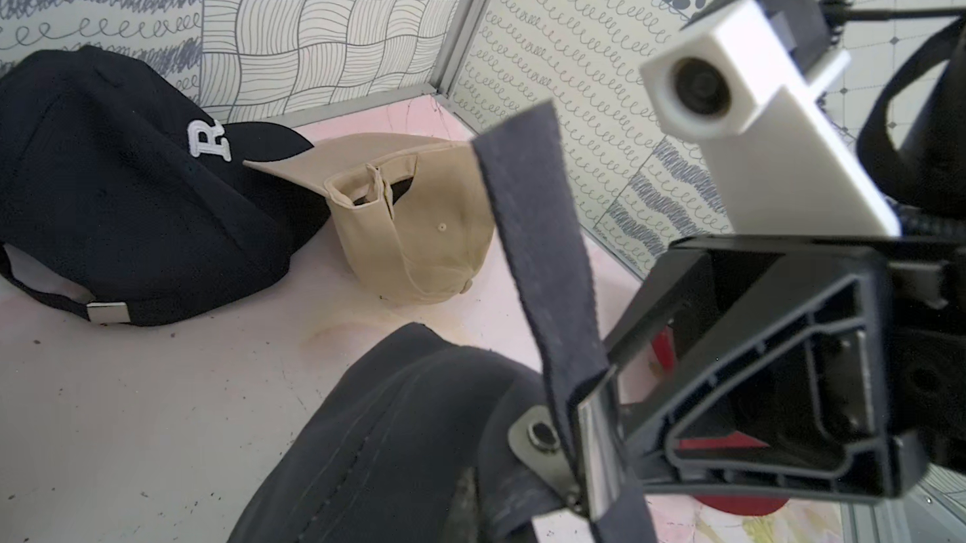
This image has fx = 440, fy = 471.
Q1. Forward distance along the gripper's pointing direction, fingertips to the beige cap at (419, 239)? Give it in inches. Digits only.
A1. 13

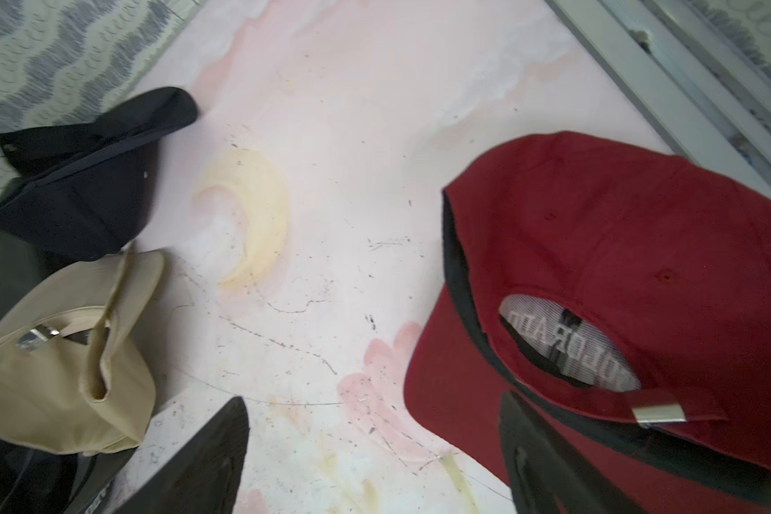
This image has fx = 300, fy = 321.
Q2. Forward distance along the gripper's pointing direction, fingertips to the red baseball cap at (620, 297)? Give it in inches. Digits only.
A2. 4

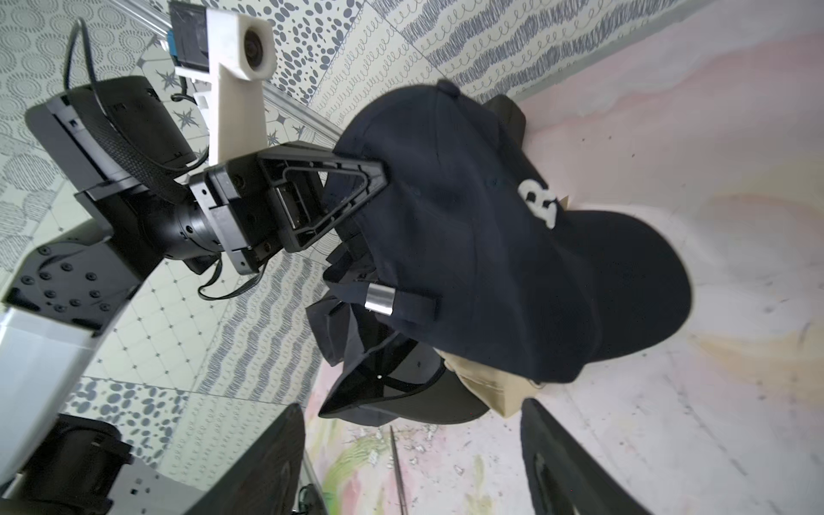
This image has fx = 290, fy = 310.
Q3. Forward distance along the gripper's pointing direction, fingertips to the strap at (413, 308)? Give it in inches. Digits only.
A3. 3

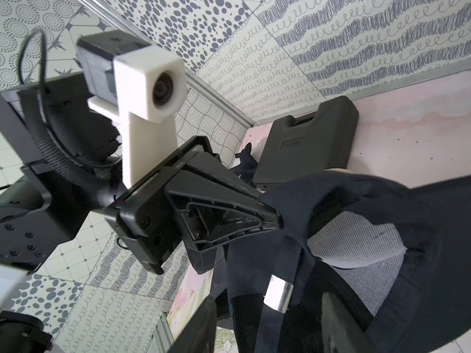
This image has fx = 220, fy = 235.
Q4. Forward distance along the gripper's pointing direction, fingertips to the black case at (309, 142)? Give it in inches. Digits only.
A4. 15

